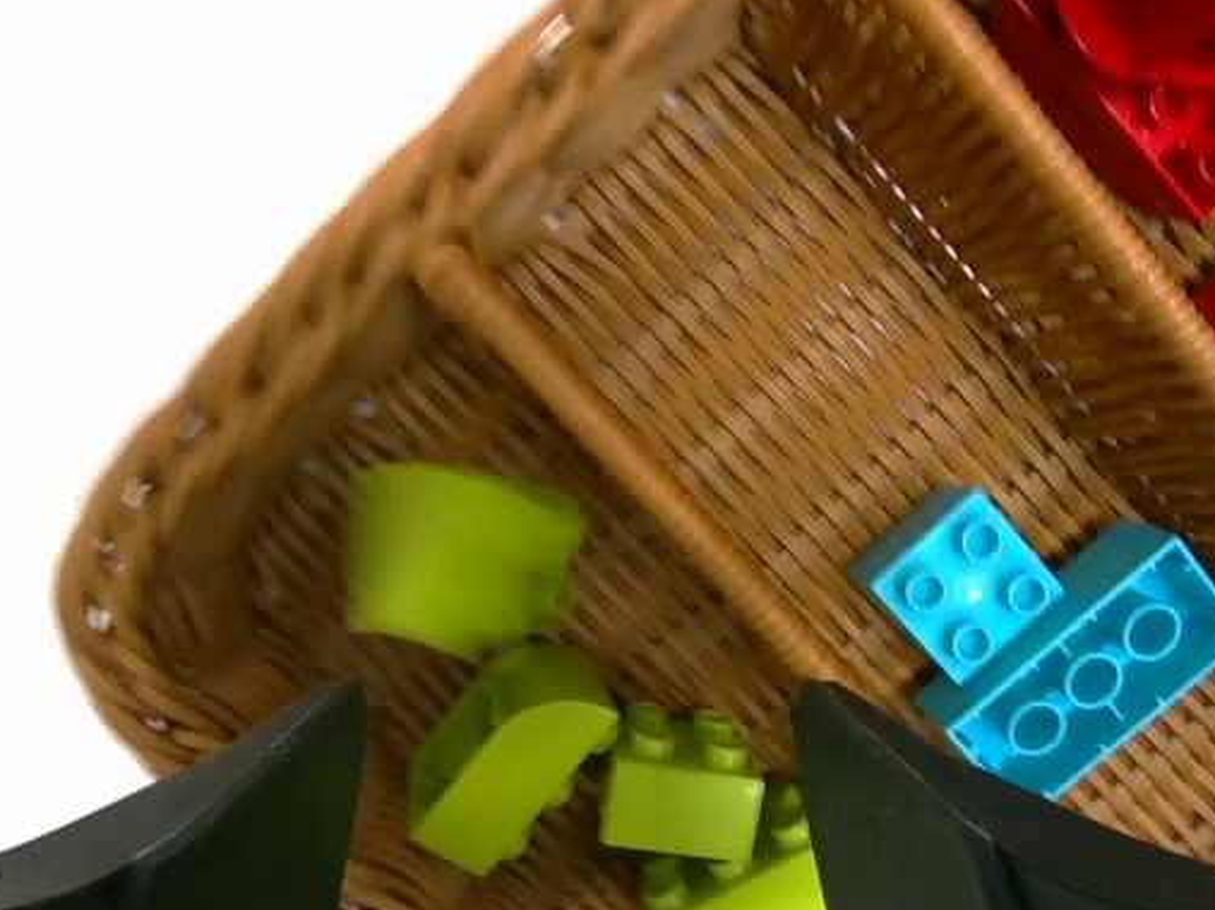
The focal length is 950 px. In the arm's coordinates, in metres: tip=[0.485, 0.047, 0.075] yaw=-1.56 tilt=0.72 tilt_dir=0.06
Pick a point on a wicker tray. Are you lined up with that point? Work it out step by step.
Wicker tray: pixel (747, 265)
Going straight down, the gripper lands at: (596, 611)
Gap right in the picture ≈ 0.035 m
Gap up in the picture ≈ 0.080 m
Picture right, in the arm's axes = (cos(yaw), sin(yaw)) = (cos(-1.56), sin(-1.56)) = (0.011, -1.000)
Picture up, in the arm's axes = (-sin(yaw), cos(yaw)) = (1.000, 0.011)
Move = gap right · picture right + gap up · picture up = 0.035 · (0.011, -1.000) + 0.080 · (1.000, 0.011) = (0.080, -0.034) m
Target = tip + move = (0.485, 0.047) + (0.080, -0.034) = (0.565, 0.013) m
Distance to move = √(0.080² + (-0.034)²) = 0.087 m
Lined up (within 0.02 m)? 0.087 ≥ 0.02, so no
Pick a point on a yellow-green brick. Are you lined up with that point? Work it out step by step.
Yellow-green brick: pixel (507, 750)
Going straight down, the gripper lands at: (596, 611)
Gap right in the picture ≈ -0.017 m
Gap up in the picture ≈ -0.022 m
Picture right, in the arm's axes = (cos(yaw), sin(yaw)) = (cos(-1.56), sin(-1.56)) = (0.011, -1.000)
Picture up, in the arm's axes = (-sin(yaw), cos(yaw)) = (1.000, 0.011)
Move = gap right · picture right + gap up · picture up = -0.017 · (0.011, -1.000) + (-0.022) · (1.000, 0.011) = (-0.022, 0.017) m
Target = tip + move = (0.485, 0.047) + (-0.022, 0.017) = (0.463, 0.064) m
Distance to move = √((-0.022)² + 0.017²) = 0.028 m
Lined up (within 0.02 m)? 0.028 ≥ 0.02, so no
